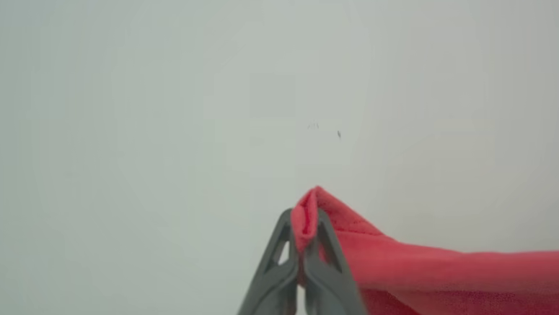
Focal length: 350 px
lens-to-spot at (273, 36) distance:
19.2in
the spot at (450, 75) → the spot at (384, 46) length:
4.0in
the spot at (438, 235) to the spot at (142, 74) straight line:
19.3in
